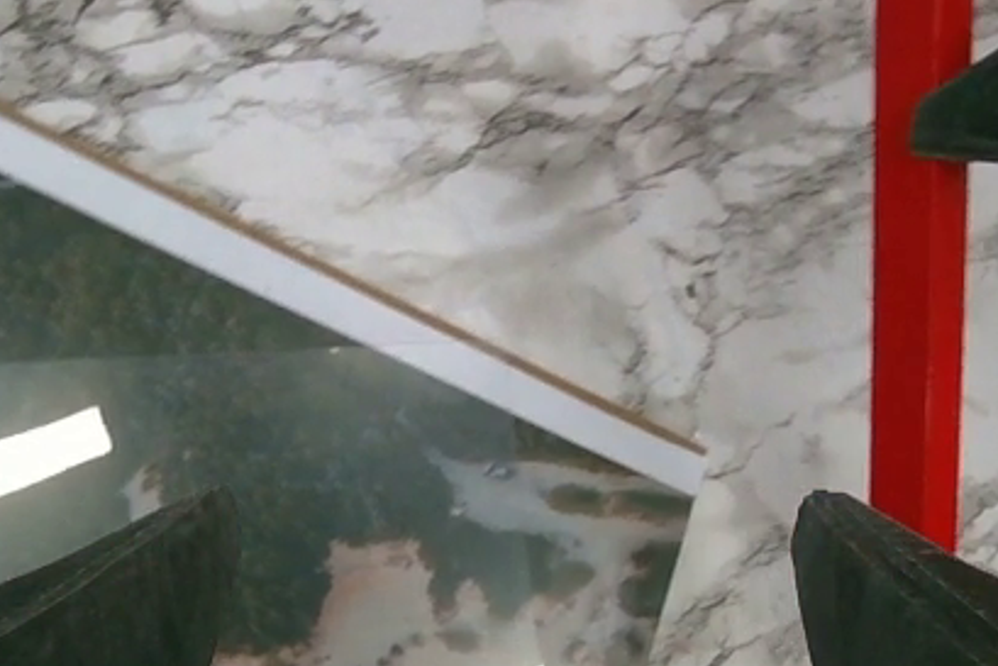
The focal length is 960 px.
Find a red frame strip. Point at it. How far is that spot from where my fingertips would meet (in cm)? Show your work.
Where the fingertips would meet: at (519, 517), depth ≈ 14.9 cm
Red frame strip: at (935, 298), depth ≈ 27.2 cm
Ahead = object depth - fingertip depth = 27.2 - 14.9 = 12.3 cm
Right of the fingertips ≈ 11.4 cm
Down from the fingertips ≈ -4.7 cm
Straight-line distance = √(ahead² + right² + down²) = √(12.3² + 11.4² + (-4.7)²) = 17.4 cm
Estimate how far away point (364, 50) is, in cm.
35.1
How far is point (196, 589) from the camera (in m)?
0.131
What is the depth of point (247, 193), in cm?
32.5
